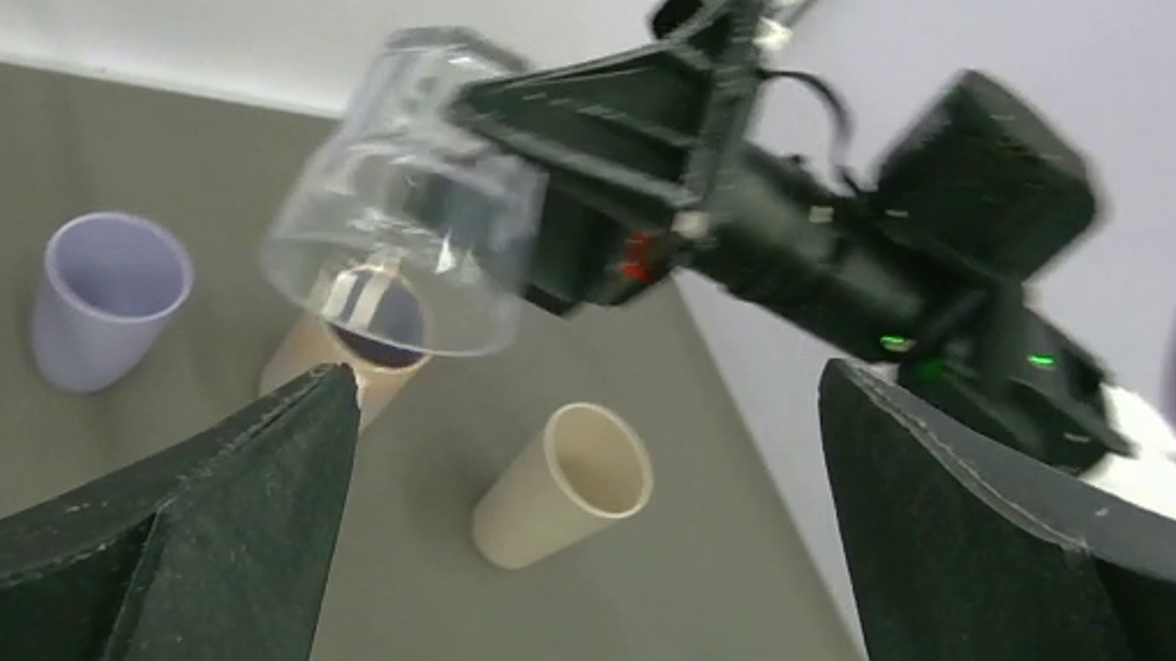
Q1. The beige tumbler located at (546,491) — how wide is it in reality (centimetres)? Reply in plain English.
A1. Looks like 7.7 cm.

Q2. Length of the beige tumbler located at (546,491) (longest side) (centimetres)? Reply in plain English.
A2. I'd say 13.8 cm.

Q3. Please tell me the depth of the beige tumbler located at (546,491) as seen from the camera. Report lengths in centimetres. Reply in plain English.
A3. Around 61.0 cm.

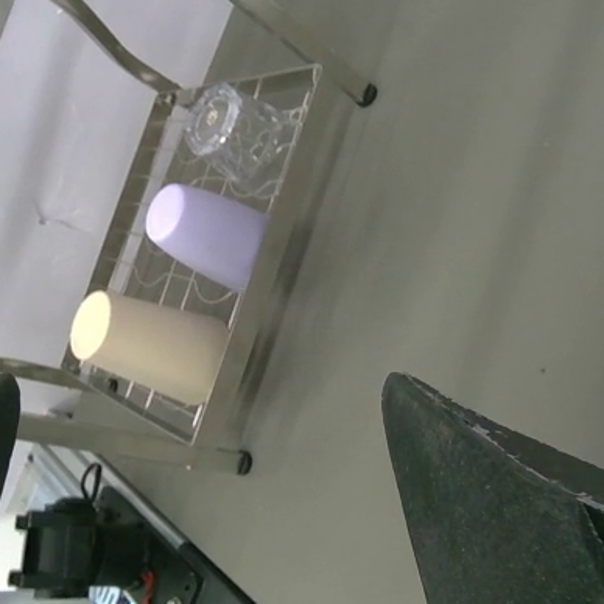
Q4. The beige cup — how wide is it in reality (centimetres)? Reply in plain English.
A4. Looks like 6.8 cm.

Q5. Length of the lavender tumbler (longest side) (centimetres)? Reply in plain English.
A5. I'd say 10.2 cm.

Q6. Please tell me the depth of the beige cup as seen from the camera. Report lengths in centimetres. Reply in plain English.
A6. Around 51.9 cm.

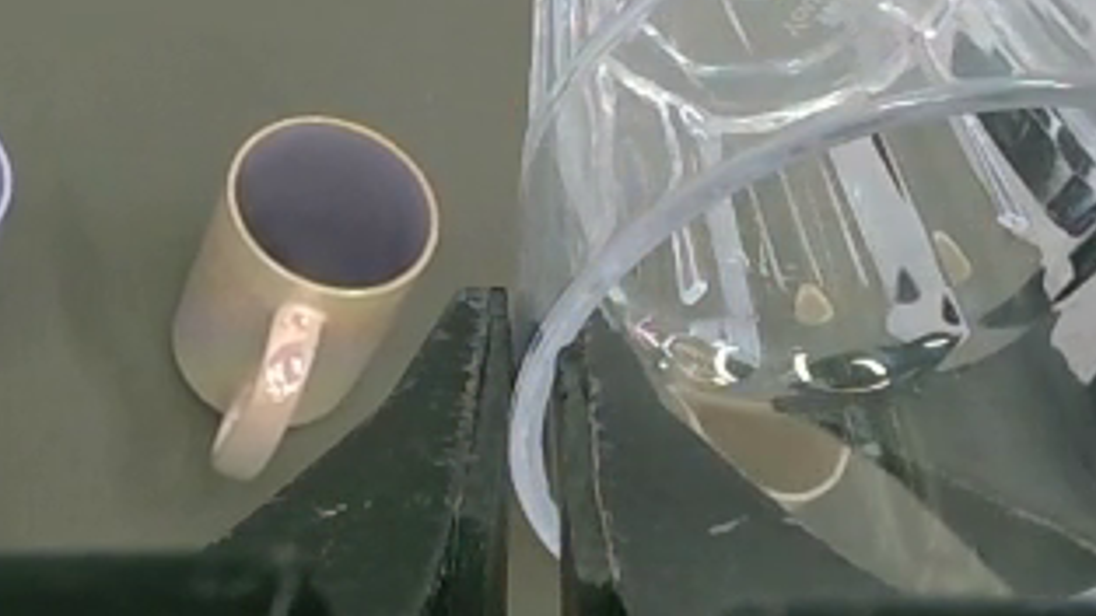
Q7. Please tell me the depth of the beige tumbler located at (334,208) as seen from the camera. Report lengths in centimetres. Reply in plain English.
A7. Around 58.6 cm.

